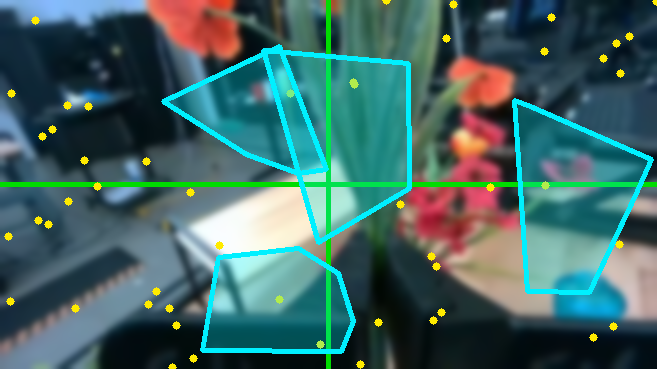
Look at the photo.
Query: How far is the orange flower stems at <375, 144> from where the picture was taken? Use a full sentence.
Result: The orange flower stems at <375, 144> appears at a camera distance of 0.10 meters.
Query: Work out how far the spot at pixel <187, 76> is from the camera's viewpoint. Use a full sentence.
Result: The estimated depth of the spot at pixel <187, 76> from the camera is 4.92 meters.
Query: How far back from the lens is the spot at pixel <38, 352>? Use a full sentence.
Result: The depth of the spot at pixel <38, 352> is 1.69 meters.
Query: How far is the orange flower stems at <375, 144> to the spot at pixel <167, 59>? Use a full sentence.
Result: The distance separating the orange flower stems at <375, 144> and the spot at pixel <167, 59> is roughly 5.15 meters.
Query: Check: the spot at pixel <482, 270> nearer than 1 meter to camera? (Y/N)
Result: Y
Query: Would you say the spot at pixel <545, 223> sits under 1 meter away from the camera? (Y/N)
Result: Y
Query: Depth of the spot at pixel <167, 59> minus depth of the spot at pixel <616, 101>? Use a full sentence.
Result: Relative to the spot at pixel <616, 101>, the spot at pixel <167, 59> is further back by 3.46 meters.
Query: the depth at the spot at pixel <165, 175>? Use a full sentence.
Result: The z-distance from the camera to the spot at pixel <165, 175> is 3.80 meters.
